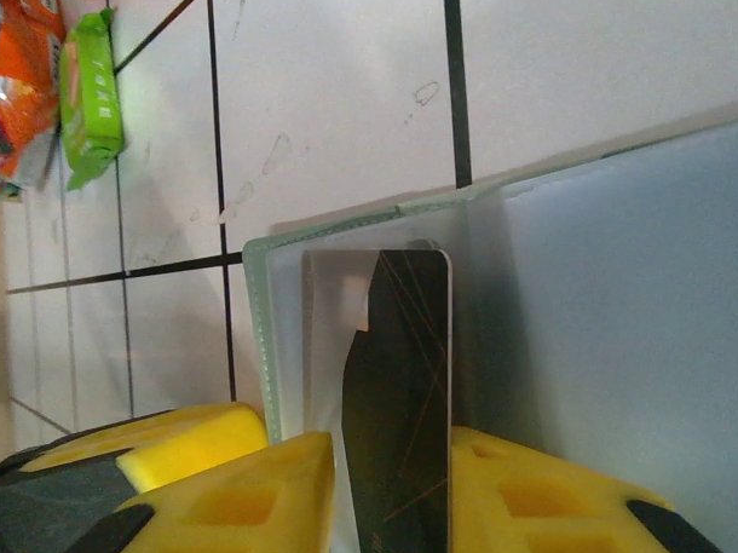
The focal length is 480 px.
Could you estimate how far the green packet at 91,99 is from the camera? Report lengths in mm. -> 223 mm
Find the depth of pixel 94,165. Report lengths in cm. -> 23.8 cm
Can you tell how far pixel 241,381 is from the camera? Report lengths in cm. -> 16.4 cm
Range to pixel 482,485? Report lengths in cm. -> 6.7 cm
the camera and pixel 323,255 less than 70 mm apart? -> no
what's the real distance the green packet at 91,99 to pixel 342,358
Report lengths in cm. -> 19.3 cm
